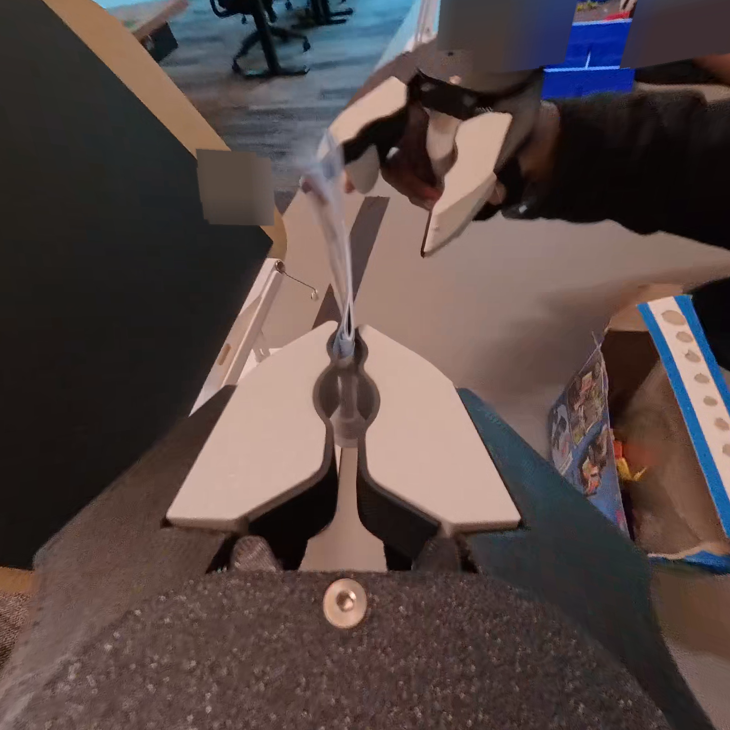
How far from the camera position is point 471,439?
8.2 centimetres

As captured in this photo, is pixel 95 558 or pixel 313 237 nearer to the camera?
pixel 95 558

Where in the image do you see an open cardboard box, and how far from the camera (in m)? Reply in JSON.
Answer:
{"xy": [709, 426], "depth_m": 0.183}

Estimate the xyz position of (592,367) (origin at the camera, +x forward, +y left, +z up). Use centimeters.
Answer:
(27.1, -16.4, -0.1)

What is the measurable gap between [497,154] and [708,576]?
370 mm

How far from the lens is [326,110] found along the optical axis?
93.07 inches

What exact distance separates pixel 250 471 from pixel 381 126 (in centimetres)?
23.4

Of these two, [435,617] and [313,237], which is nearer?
[435,617]

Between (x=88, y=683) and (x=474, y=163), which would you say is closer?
(x=88, y=683)

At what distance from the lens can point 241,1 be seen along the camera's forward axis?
253.2 cm

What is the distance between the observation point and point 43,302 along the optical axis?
0.192 metres

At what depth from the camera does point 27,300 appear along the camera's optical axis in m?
0.186

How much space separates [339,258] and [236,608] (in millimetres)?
112

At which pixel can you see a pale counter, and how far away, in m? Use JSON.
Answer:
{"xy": [457, 319], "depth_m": 0.479}

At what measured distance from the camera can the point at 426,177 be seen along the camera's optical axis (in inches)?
10.23

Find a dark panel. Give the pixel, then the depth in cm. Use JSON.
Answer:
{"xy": [60, 226], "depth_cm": 20.1}

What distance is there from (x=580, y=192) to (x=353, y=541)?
1.216 feet

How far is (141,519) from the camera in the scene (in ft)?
0.203

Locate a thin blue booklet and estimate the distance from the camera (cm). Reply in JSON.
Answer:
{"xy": [338, 249], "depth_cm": 13.2}

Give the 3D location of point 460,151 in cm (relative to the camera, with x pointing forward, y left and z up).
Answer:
(20.3, -5.3, 12.1)

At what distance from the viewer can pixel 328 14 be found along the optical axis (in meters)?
3.232
